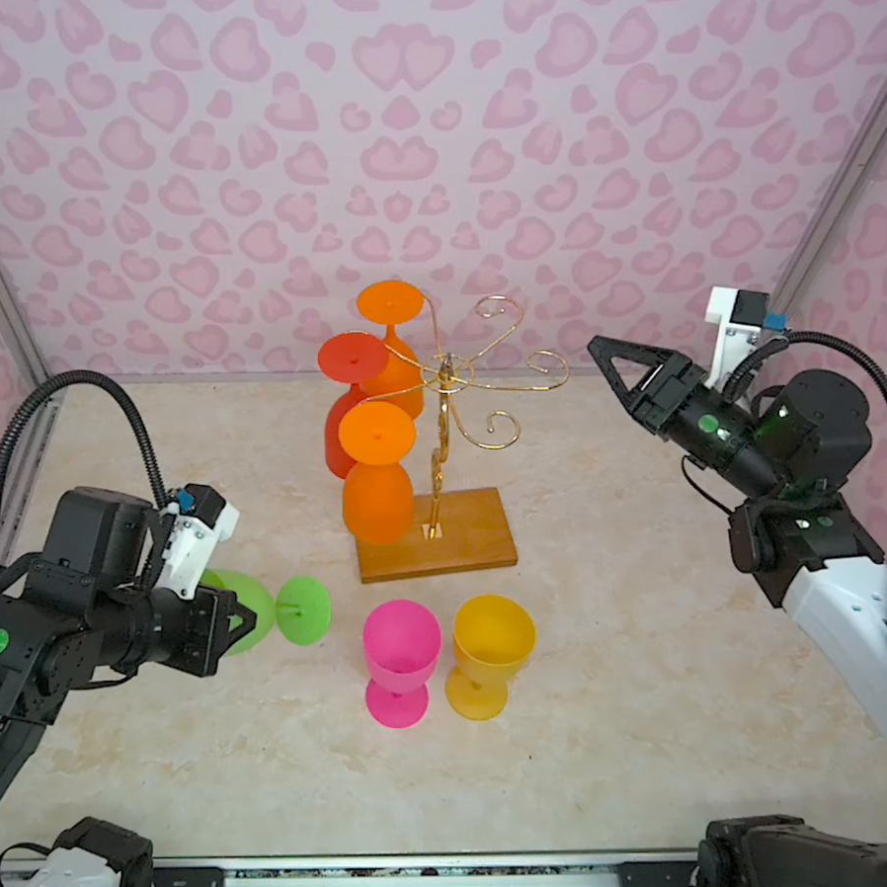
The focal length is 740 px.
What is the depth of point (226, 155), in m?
0.976
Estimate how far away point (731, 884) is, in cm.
66.8
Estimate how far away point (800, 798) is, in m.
0.818
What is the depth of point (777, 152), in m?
0.974
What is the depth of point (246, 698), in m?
0.887
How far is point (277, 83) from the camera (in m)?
0.906
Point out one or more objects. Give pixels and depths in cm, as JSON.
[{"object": "yellow wine glass", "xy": [495, 635], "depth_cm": 80.4}, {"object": "pink wine glass", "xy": [401, 637], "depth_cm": 82.0}, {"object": "red wine glass", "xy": [356, 360], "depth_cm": 77.8}, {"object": "gold wire wine glass rack", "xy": [448, 377], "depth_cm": 78.8}]
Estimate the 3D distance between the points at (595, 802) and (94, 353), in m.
0.978
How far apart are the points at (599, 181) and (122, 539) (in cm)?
81.5
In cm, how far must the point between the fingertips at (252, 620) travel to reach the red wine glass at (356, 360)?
28.6
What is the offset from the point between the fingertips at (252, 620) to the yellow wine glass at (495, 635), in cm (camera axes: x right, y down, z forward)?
24.7, 4.7, 12.6
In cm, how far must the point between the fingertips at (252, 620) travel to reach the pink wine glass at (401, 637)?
21.0
